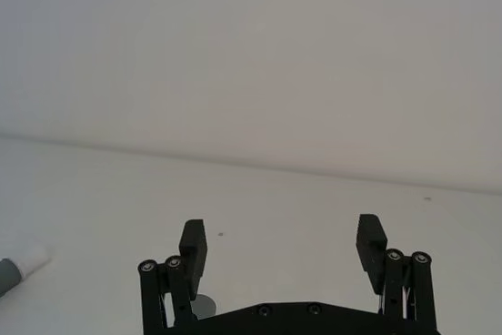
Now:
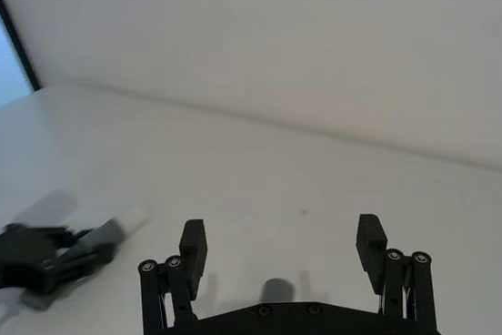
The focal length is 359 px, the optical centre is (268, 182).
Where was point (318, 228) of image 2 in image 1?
[262, 230]
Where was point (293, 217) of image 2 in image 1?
[236, 222]
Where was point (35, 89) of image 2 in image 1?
out of view
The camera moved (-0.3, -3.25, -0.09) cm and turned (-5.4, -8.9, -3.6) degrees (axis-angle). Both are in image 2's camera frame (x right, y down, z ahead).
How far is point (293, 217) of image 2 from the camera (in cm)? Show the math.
Match in image 1: (236, 222)
Lens distortion: small
With the camera's turn undone = (236, 222) rotated by (5.4, 8.9, 3.6) degrees = (291, 188)
Disparity in y = 188 − 217 = -29 px
Pixels from centre = 188 − 182 = 6 px
Depth = (focal length × move down − pixels from centre × move ahead) / disparity = (359 × (-3.25) − 6 × (-0.09)) / (-29) = (-1166.75 − (-0.54)) / (-29) = -1166.21 / (-29) = 40.2 cm
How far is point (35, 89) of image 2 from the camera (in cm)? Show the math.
Match in image 1: out of view, so can't triangulate
Depth by eye ≈ 76.8 cm
